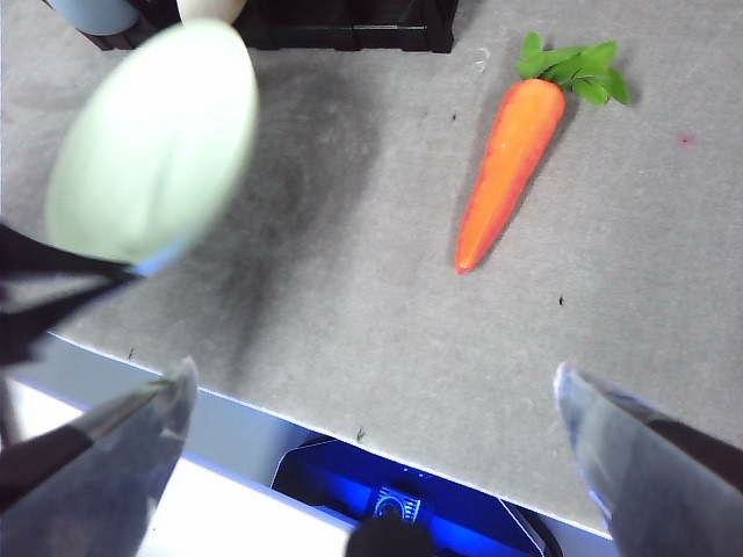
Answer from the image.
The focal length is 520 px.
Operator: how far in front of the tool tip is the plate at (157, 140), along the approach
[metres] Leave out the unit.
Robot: 0.297
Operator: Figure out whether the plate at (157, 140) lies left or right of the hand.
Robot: left
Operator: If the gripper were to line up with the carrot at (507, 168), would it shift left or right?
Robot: right
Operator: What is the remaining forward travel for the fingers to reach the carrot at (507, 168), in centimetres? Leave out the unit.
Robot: 23.6
